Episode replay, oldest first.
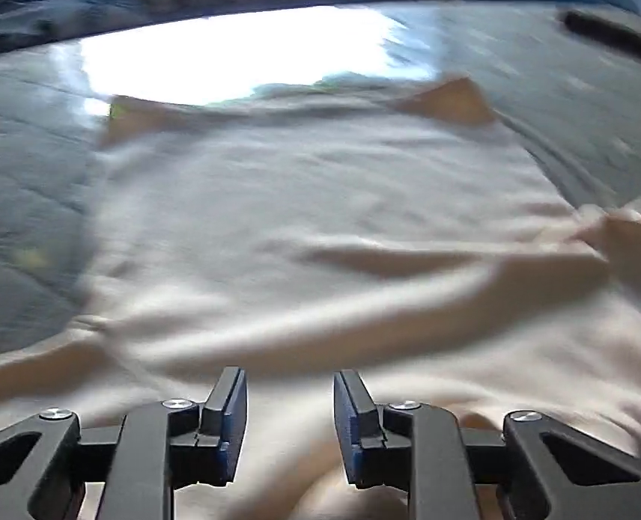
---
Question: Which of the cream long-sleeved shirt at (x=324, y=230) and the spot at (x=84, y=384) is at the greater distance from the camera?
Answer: the cream long-sleeved shirt at (x=324, y=230)

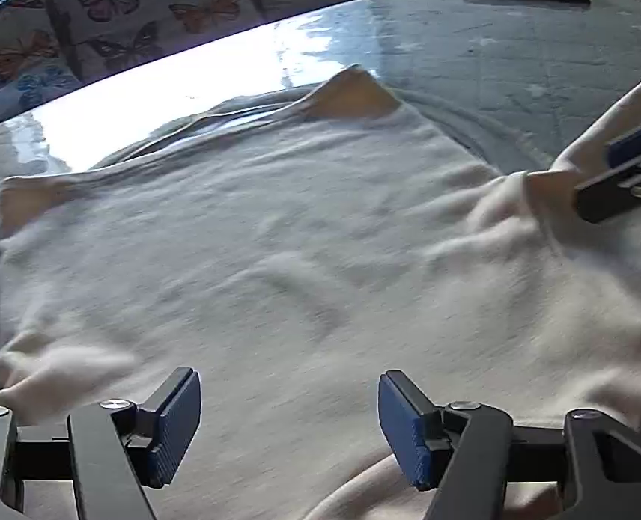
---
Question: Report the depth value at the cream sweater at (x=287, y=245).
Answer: 11 inches

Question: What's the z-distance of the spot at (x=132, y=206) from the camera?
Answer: 13 inches

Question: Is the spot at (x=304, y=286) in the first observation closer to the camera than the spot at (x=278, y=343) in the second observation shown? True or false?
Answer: false

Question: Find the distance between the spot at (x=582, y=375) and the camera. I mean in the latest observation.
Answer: 7 inches

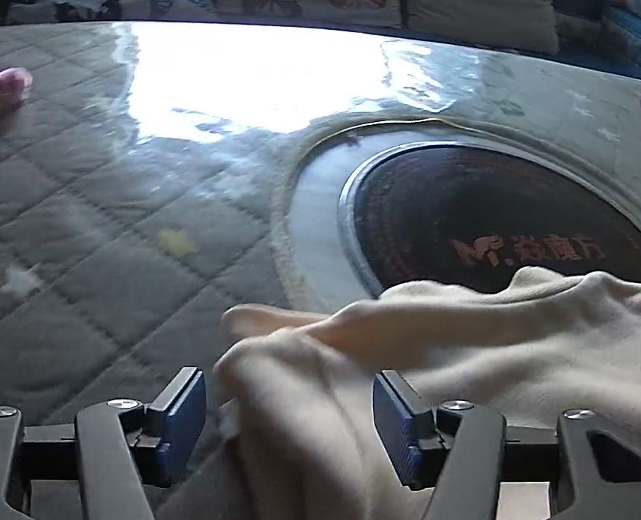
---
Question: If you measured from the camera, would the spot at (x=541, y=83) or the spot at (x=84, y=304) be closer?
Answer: the spot at (x=84, y=304)

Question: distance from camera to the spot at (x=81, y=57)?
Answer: 16 inches

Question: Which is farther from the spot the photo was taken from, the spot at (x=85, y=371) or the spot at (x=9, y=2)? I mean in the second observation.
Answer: the spot at (x=9, y=2)

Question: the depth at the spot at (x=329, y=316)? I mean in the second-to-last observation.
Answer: 10 inches

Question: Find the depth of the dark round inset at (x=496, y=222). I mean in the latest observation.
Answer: 13 inches

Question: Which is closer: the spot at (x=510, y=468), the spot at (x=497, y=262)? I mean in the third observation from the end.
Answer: the spot at (x=510, y=468)

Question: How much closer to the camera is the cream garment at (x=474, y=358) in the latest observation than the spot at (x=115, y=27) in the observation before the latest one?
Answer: 52 inches

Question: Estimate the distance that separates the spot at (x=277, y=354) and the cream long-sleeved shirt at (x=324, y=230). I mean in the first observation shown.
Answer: 4 inches

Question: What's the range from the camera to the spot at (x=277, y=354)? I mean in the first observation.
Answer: 9 inches

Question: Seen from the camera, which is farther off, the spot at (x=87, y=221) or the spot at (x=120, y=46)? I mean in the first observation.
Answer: the spot at (x=120, y=46)

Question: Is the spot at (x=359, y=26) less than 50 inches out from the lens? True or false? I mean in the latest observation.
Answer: false

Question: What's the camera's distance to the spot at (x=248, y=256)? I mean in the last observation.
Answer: 11 inches

